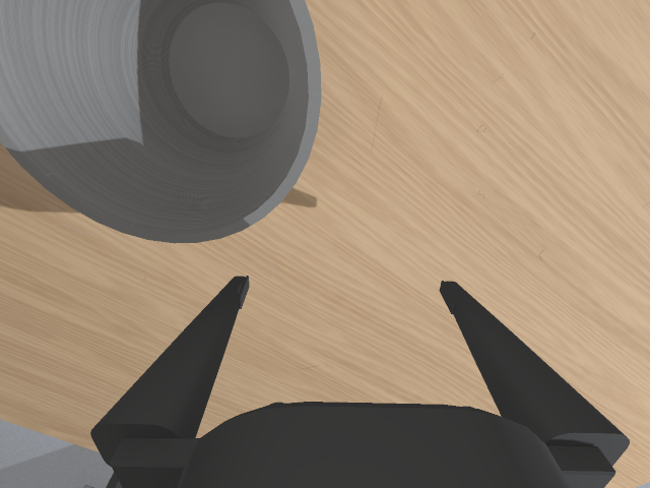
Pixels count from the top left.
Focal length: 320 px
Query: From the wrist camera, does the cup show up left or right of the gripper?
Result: left
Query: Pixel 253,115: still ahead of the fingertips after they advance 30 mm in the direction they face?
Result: yes
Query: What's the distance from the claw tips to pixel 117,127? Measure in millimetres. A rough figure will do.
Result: around 100 mm
